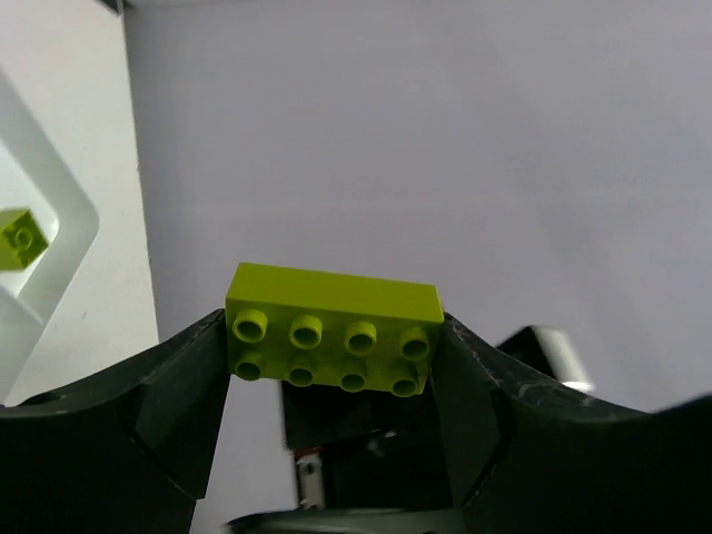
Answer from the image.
How far is it from point (672, 95) over to the lime brick at (335, 294) (centimeters)? Tell me briefly.
Answer: Approximately 58.4 cm.
How far is it from point (208, 250) over to point (541, 101) (centimeters)? Tell me briefly.
Answer: Approximately 44.7 cm.
How far is it from point (452, 188) over to point (228, 325) (centimeters)? Tell me briefly.
Answer: Approximately 45.8 cm.
How far is it from point (655, 21) over to point (47, 77) (centimeters)? Tell me briefly.
Answer: Approximately 62.9 cm.
depth of point (655, 21)
Use centimeters. Tell me briefly.
Answer: 49.7 cm.
